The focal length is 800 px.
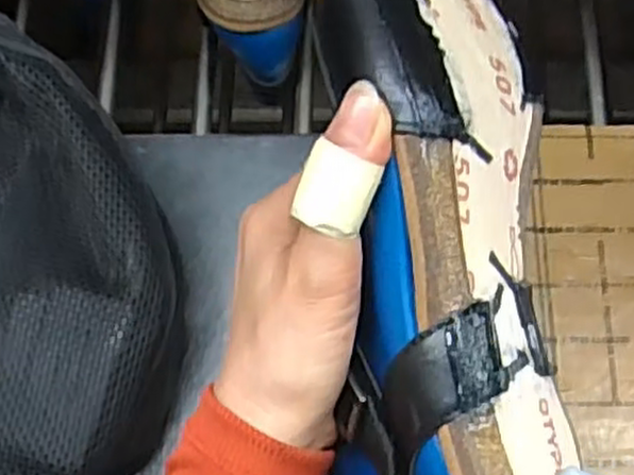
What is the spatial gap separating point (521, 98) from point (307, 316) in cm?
10.8

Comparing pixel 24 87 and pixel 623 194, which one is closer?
pixel 24 87

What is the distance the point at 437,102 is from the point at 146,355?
0.608 ft

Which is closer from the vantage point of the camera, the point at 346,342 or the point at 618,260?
the point at 346,342

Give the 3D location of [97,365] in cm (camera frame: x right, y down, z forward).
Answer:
(-9.1, 5.4, 34.5)

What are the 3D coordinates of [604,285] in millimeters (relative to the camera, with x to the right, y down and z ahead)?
(154, 25, 412)

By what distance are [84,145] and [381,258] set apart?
0.173 m

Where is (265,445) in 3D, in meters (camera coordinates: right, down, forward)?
(-0.016, 0.065, 0.246)

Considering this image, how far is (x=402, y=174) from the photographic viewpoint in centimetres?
23.6

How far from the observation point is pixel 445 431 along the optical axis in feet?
0.744

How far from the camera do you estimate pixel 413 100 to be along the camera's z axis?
234 millimetres

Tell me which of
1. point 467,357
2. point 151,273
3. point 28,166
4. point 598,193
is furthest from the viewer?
point 598,193

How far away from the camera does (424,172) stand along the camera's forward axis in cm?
23.4

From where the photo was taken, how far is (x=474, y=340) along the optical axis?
0.233m

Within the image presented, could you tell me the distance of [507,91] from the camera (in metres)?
0.269

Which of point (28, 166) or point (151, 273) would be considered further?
point (28, 166)

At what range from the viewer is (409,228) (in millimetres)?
237

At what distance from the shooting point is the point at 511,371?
23.8cm

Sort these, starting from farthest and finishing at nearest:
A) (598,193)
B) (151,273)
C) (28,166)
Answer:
(598,193), (28,166), (151,273)

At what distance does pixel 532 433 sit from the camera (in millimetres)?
236

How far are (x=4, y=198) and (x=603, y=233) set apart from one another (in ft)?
0.983

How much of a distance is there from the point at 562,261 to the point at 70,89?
0.254m

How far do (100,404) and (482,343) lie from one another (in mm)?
181
